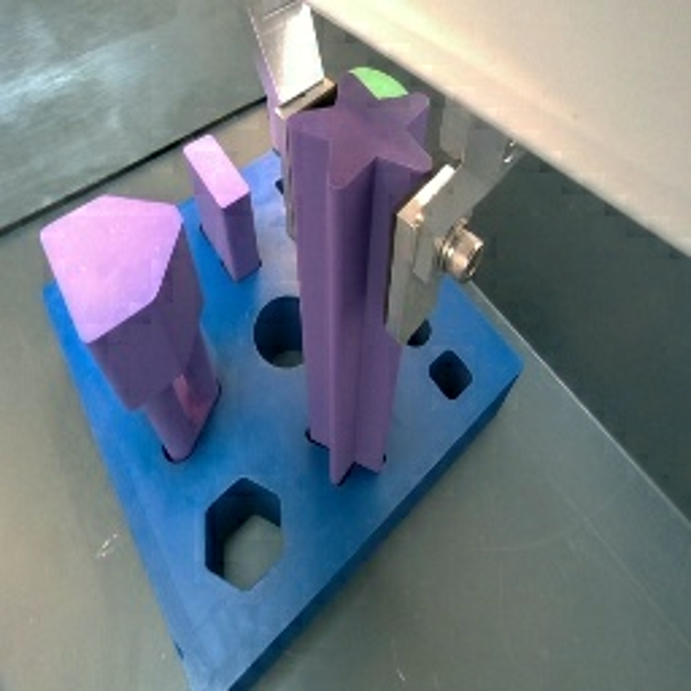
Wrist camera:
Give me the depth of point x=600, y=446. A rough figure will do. 30 cm.
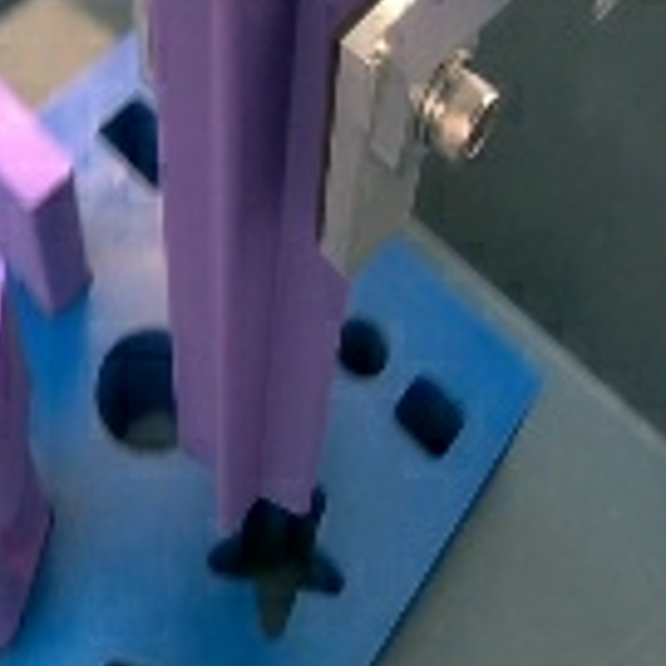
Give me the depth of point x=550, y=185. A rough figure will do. 36 cm.
